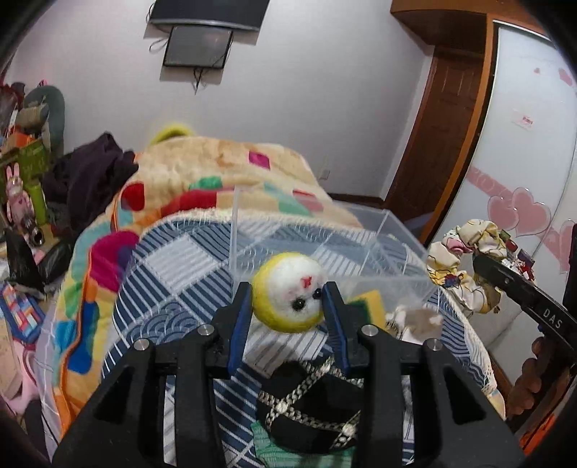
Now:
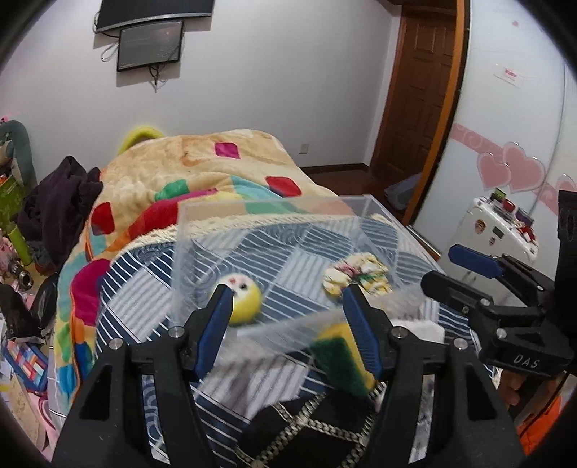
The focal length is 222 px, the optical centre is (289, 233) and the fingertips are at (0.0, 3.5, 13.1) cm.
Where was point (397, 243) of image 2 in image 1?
[406, 257]
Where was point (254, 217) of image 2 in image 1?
[286, 215]
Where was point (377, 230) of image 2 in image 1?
[389, 244]
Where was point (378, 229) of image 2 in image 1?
[391, 244]
